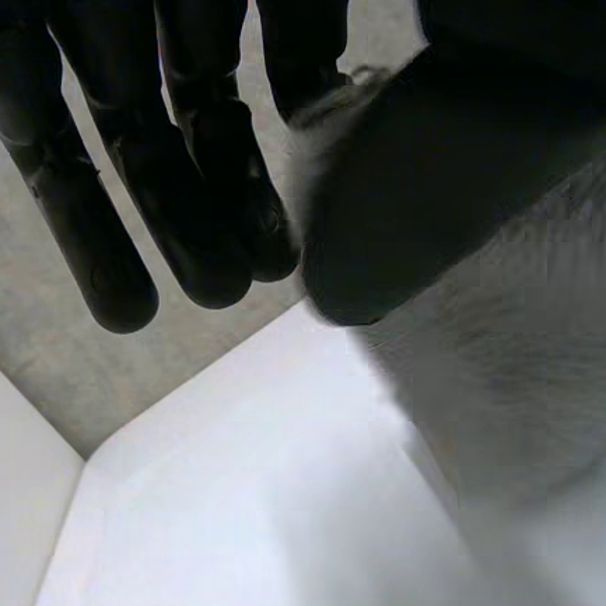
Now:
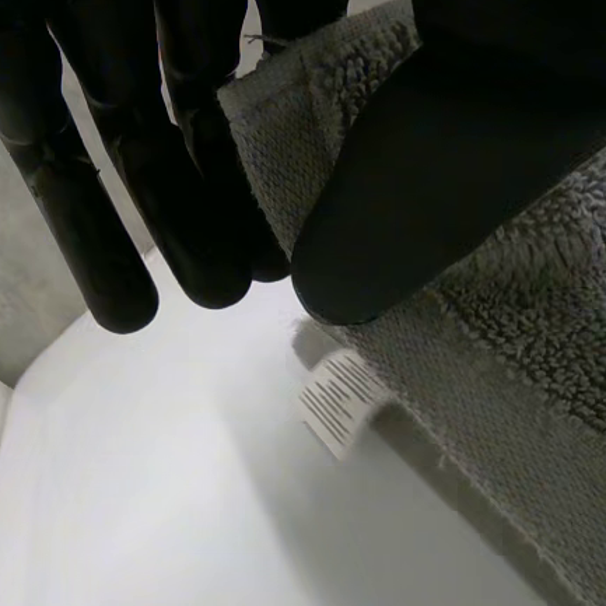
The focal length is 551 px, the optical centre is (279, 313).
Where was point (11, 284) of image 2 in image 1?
[102, 367]
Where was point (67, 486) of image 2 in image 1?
[120, 572]
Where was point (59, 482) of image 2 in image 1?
[114, 566]
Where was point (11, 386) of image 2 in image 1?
[85, 459]
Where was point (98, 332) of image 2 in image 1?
[169, 424]
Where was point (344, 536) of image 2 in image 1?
out of view
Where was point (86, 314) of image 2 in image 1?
[161, 402]
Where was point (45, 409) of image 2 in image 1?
[112, 490]
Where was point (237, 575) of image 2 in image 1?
out of view
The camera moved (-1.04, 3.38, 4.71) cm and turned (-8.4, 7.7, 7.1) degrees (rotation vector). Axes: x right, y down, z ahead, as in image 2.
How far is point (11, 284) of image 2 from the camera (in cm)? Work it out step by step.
Same point in image 1: (102, 367)
Lens distortion: small
Corrected for the turn = (102, 367) rotated by (8.4, -7.7, -7.1) degrees = (21, 314)
Parallax in y = 314 - 284 = 30 px
Pixels from centre = 314 - 313 = 1 px
Depth = (focal length * move down - pixels from centre * move ahead) / parallax = (551 * 3.38 - 1 * 4.71) / 30 = (1862.38 - 4.71) / 30 = 1857.67 / 30 = 61.9 cm
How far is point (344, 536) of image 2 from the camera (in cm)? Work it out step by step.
Same point in image 1: out of view, so can't triangulate
Depth by eye: about 19.7 cm
